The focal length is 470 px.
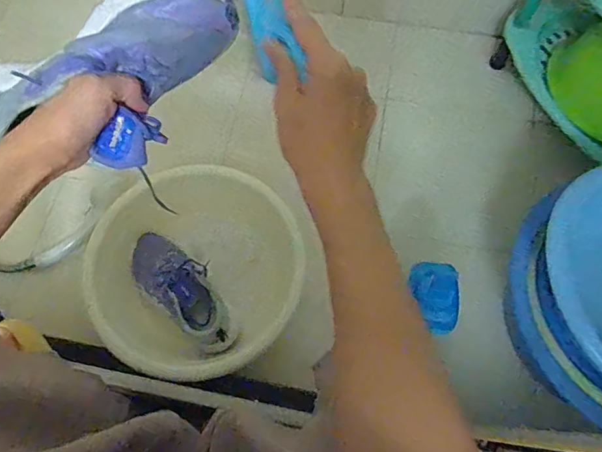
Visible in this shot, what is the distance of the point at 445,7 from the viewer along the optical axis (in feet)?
3.379

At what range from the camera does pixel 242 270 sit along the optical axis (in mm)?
857

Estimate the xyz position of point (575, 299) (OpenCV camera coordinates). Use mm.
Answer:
(369, 99, 655)

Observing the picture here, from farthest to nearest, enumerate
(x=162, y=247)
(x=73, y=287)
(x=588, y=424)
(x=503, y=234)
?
(x=503, y=234) → (x=162, y=247) → (x=73, y=287) → (x=588, y=424)

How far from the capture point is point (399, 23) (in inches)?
42.33

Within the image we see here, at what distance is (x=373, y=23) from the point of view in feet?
3.536

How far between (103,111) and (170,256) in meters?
0.516

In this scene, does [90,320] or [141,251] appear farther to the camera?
[141,251]

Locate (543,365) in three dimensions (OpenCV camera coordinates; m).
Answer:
(0.337, 0.195, 0.676)

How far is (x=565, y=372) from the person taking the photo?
631 mm

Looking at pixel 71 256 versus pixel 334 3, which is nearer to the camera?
pixel 71 256

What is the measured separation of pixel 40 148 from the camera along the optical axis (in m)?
0.315

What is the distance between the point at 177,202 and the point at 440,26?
2.280ft

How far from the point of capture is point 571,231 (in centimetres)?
70.2

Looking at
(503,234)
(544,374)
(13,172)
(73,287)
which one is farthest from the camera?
(503,234)

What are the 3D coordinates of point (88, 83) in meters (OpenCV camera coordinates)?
(-0.148, -0.099, 0.320)

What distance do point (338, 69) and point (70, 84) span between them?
0.611 feet

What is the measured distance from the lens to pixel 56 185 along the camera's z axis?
900 mm

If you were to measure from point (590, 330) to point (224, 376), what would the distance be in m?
0.497

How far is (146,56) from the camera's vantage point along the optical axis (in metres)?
0.348

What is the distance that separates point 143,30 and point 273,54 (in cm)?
9.7

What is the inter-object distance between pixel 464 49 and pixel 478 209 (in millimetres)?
370

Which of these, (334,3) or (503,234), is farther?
(334,3)
